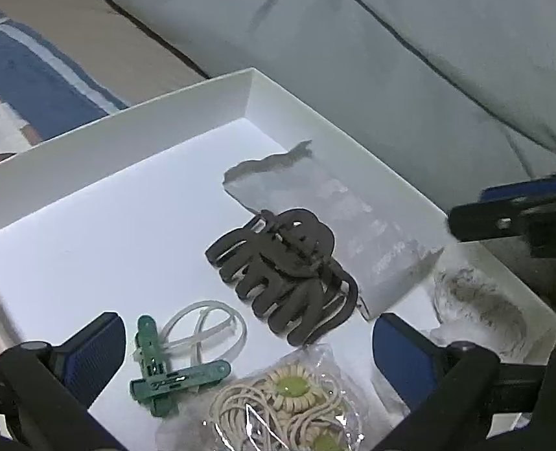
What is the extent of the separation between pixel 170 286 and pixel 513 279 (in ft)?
0.746

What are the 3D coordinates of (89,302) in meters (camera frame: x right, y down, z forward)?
(-0.114, 0.047, 0.275)

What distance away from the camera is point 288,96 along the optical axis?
0.375 m

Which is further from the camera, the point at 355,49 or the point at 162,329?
the point at 355,49

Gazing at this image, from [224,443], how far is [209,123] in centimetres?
25.8

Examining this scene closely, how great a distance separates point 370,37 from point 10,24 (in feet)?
1.218

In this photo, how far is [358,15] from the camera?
0.365 metres

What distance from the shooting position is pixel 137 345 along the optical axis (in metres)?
0.249

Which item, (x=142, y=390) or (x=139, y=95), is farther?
(x=139, y=95)

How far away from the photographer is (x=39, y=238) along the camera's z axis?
11.51 inches

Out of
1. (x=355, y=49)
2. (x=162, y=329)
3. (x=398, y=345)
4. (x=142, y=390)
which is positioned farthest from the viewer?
(x=355, y=49)

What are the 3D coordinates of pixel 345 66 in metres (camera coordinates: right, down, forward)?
(0.054, -0.125, 0.366)

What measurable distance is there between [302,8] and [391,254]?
0.218m

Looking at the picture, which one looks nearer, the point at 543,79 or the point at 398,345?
the point at 398,345

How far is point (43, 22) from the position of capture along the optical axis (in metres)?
0.473

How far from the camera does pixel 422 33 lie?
1.114 feet

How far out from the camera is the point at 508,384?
9.1cm

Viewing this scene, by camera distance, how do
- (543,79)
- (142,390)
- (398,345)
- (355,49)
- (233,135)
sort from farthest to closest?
1. (233,135)
2. (355,49)
3. (543,79)
4. (142,390)
5. (398,345)

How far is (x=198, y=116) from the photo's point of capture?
0.375 metres

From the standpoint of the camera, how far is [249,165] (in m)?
0.348

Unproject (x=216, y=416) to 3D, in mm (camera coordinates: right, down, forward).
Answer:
(-29, 92, 219)

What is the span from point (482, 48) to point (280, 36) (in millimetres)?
165

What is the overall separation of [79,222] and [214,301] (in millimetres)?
109
